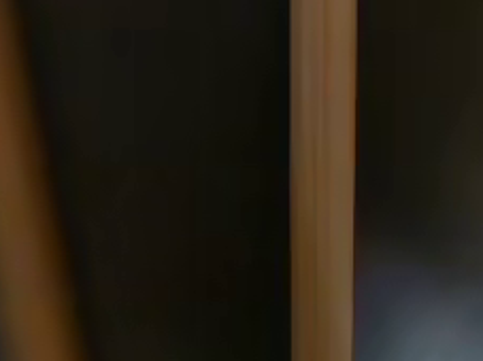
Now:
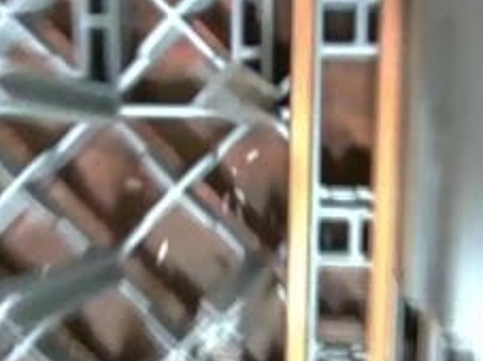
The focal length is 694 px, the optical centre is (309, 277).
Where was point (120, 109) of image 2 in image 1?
out of view
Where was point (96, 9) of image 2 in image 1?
out of view
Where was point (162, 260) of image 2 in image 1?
out of view
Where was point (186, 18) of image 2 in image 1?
out of view
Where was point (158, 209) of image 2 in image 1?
out of view
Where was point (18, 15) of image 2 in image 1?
out of view
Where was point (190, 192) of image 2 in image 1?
out of view
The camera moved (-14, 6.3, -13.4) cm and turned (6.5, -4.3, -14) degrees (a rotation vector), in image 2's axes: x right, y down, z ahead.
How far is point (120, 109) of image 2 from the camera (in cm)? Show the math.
In image 1: out of view, so can't triangulate
Depth by eye ≈ 21.9 cm
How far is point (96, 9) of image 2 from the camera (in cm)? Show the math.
In image 1: out of view, so can't triangulate
Depth by eye ≈ 21.5 cm
